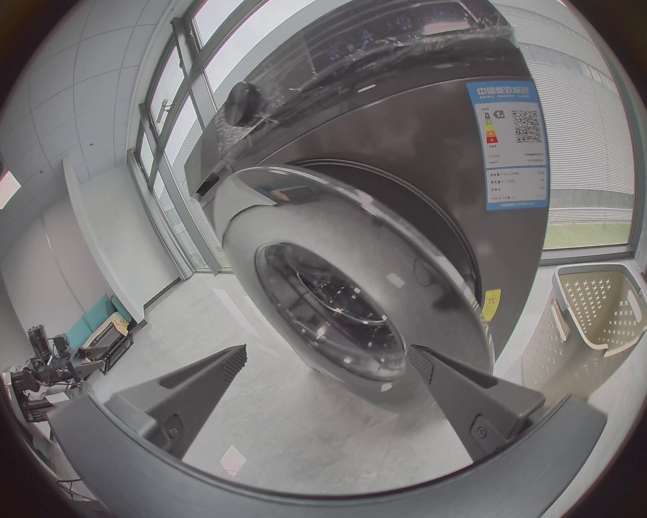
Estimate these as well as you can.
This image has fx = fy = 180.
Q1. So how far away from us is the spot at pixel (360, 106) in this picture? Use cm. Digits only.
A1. 12.4

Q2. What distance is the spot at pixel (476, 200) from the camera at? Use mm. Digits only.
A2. 121

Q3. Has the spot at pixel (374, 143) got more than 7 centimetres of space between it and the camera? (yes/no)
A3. Yes.

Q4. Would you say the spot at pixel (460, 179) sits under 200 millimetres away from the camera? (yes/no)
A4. Yes.

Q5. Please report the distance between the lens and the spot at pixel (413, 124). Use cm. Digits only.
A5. 11.5

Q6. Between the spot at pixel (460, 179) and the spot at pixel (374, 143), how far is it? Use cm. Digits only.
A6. 8.3

